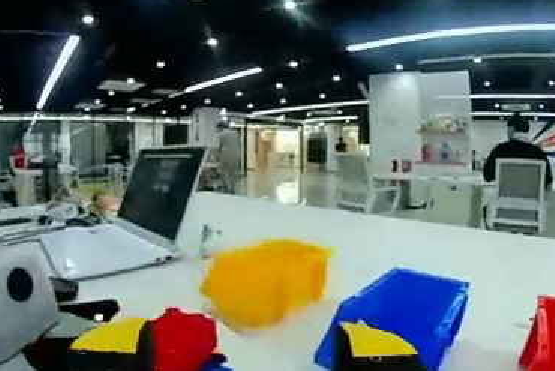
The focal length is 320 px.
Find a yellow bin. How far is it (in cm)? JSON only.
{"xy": [267, 277], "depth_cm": 39.2}
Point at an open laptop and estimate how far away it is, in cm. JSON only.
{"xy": [149, 197], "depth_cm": 78.4}
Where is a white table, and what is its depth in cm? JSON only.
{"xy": [476, 250], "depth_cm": 60.9}
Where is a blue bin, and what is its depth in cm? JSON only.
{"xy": [401, 310], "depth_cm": 34.7}
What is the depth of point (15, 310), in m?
0.147
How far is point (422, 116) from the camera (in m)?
3.572
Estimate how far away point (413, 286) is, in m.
0.346
